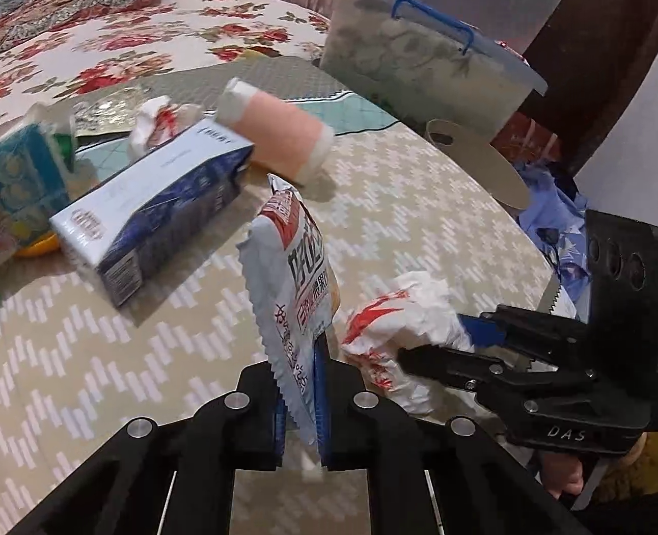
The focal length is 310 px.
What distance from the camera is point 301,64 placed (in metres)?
0.441

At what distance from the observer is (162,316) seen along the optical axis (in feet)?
0.488

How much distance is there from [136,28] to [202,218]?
0.970 m

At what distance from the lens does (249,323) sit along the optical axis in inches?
6.49

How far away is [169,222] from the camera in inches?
5.59

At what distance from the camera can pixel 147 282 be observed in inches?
6.14

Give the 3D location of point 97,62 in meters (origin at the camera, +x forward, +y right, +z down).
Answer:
(0.441, -0.507, -0.468)

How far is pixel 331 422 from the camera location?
73mm

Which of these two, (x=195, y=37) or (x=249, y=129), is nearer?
(x=249, y=129)

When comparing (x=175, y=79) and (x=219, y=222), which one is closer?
(x=219, y=222)

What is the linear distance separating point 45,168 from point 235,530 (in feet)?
0.663

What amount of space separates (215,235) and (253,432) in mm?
149

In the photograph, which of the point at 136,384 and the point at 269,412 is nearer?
the point at 269,412

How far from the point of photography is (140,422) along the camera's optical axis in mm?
62

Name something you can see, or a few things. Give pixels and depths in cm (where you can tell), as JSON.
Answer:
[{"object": "crumpled bag", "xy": [390, 332], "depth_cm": 14.9}, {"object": "snack wrapper", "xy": [293, 276]}, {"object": "tabletop", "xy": [410, 210], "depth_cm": 27.7}, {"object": "tube", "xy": [278, 138], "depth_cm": 19.8}, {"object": "bed", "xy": [79, 47], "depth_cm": 48.4}, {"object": "carton", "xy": [156, 215], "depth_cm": 13.4}]

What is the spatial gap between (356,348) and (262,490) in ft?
0.283

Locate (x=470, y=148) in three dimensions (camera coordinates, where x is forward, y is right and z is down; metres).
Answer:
(0.527, 0.277, -0.227)

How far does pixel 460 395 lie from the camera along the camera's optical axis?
0.581ft
